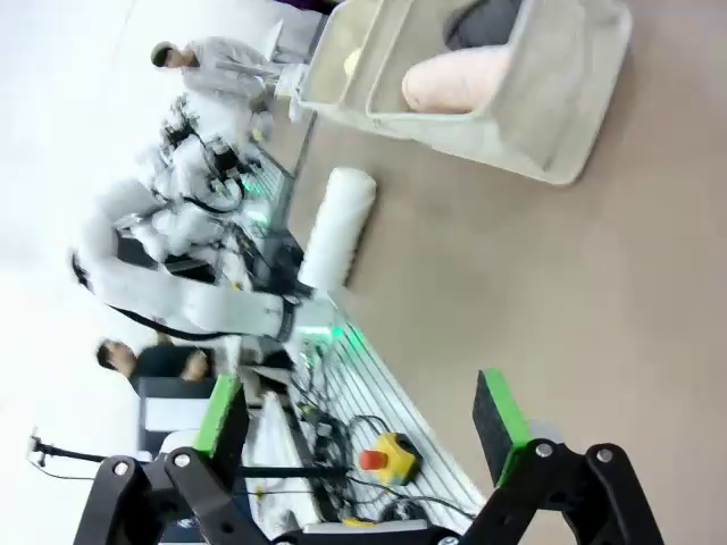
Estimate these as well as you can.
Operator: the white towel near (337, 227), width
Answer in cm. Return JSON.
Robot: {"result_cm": 7.8}
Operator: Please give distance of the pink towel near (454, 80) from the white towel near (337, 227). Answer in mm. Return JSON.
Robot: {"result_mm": 331}
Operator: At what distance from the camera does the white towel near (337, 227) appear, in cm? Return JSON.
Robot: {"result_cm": 68.5}
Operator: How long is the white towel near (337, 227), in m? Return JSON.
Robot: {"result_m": 0.219}
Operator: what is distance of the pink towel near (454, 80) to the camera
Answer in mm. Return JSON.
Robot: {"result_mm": 422}
